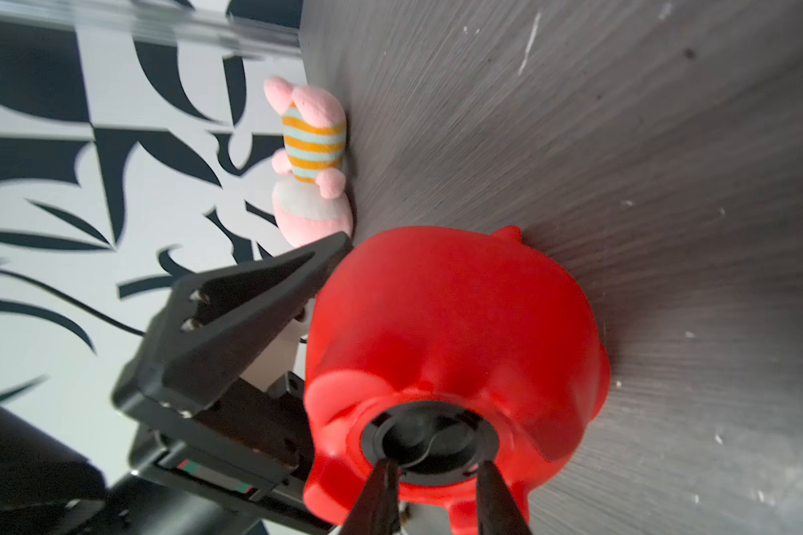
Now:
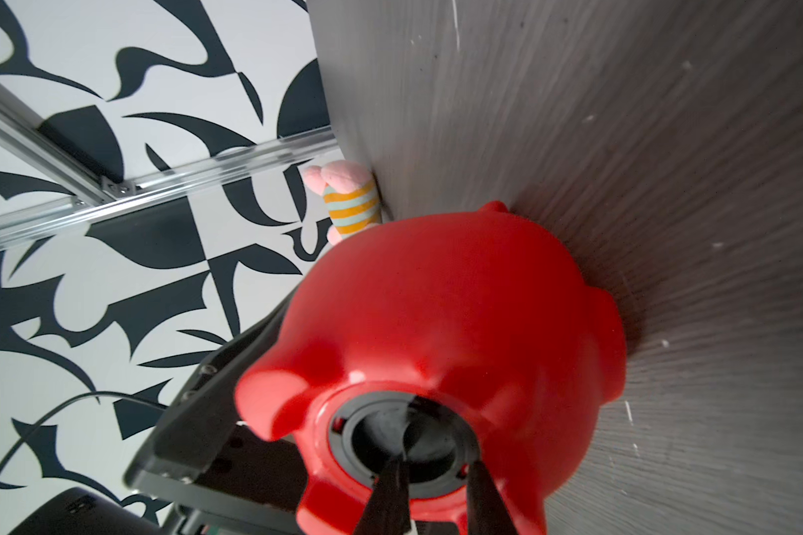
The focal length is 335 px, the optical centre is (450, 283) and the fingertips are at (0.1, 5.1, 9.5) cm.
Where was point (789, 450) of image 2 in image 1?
[680, 474]
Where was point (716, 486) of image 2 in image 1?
[616, 487]
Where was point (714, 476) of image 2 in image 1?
[617, 480]
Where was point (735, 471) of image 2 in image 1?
[635, 480]
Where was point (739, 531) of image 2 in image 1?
[620, 519]
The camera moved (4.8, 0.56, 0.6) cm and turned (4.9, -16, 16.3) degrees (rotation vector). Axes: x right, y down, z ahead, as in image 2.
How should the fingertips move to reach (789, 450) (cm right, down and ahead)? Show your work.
In image 1: (680, 474)
Lens distortion: small
Corrected for the turn = (680, 474) rotated by (-4.9, 16, -16.3) degrees = (954, 468)
Shift in x = 954 − 789 = 165 px
Pixels from centre = 954 − 450 = 504 px
Depth = (focal length × move right − pixels from centre × move ahead) ÷ shift = (335 × 4.8 − 504 × 0.6) ÷ 165 = (1608 − 302.4) ÷ 165 = 1305.6 ÷ 165 = 7.9 cm
Right of the camera ≈ 8.1 cm
Down from the camera ≈ 3.7 cm
From the fingertips = (right, down, depth) − fingertips = (8.1, 3.7, 7.9) − (0.1, 5.1, 9.5) = (8.0, -1.4, -1.6) cm
Between the fingers? no
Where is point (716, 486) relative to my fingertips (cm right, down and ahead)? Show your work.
In image 1: (616, 487)
Lens distortion: small
Corrected for the turn = (616, 487) rotated by (-4.9, 16, -16.3) degrees = (850, 498)
Shift in x = 850 − 716 = 134 px
Pixels from centre = 850 − 450 = 400 px
Depth = (focal length × move right − pixels from centre × move ahead) ÷ shift = (335 × 4.8 − 400 × 0.6) ÷ 134 = (1608 − 240) ÷ 134 = 1368 ÷ 134 = 10.2 cm
Right of the camera ≈ 8.2 cm
Down from the camera ≈ 5.8 cm
From the fingertips = (right, down, depth) − fingertips = (8.2, 5.8, 10.2) − (0.1, 5.1, 9.5) = (8.1, 0.7, 0.7) cm
Between the fingers? no
